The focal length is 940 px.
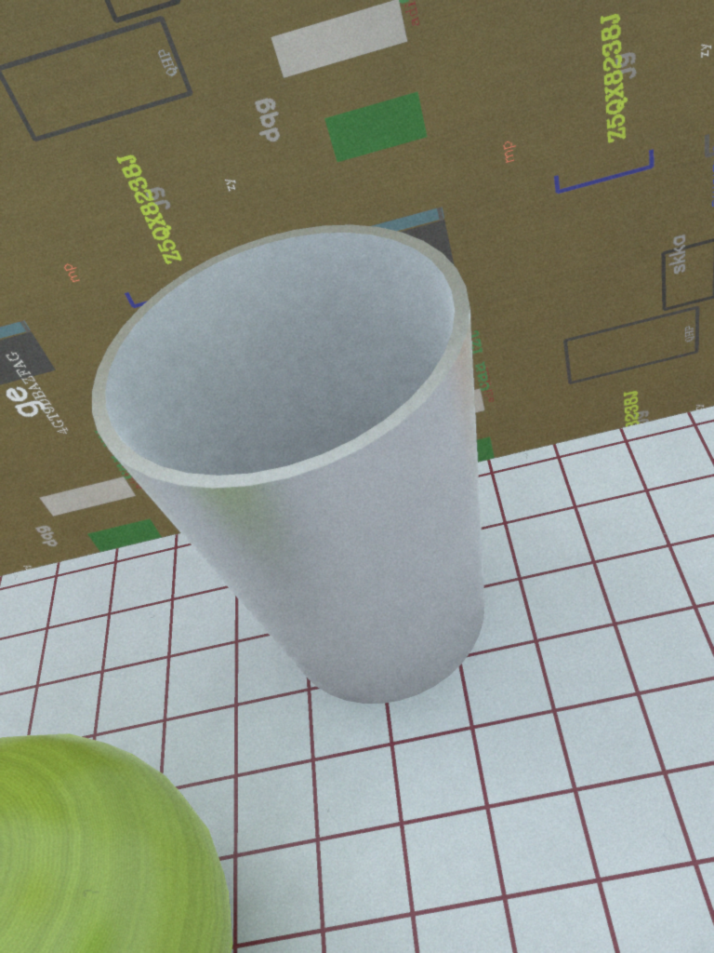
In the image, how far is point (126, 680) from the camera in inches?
10.65

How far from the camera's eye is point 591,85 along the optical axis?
0.557 m

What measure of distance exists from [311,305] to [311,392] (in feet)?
0.083

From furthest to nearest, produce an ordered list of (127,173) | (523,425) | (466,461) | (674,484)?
1. (523,425)
2. (127,173)
3. (674,484)
4. (466,461)

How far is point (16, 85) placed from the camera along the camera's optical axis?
1.733 feet

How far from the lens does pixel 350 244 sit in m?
0.215

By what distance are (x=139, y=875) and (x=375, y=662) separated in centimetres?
7.7

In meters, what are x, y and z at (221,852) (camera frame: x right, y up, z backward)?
(-0.033, -0.091, -0.228)

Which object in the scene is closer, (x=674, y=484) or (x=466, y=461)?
(x=466, y=461)

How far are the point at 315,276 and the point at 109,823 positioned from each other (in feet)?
0.419

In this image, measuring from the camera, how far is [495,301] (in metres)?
0.662

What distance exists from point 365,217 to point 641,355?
245 mm

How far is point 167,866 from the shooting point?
0.172 metres

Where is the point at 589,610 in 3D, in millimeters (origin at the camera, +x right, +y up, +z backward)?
(61, -35, -248)

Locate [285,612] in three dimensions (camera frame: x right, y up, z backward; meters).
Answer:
(-0.016, -0.030, -0.208)

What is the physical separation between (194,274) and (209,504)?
6.9 cm

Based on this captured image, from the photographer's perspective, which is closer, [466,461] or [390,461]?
[390,461]

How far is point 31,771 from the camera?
0.175 m

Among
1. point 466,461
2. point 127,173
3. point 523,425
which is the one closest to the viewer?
point 466,461

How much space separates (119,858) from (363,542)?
0.072 m

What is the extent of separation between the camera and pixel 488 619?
254 millimetres

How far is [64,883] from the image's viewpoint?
159mm
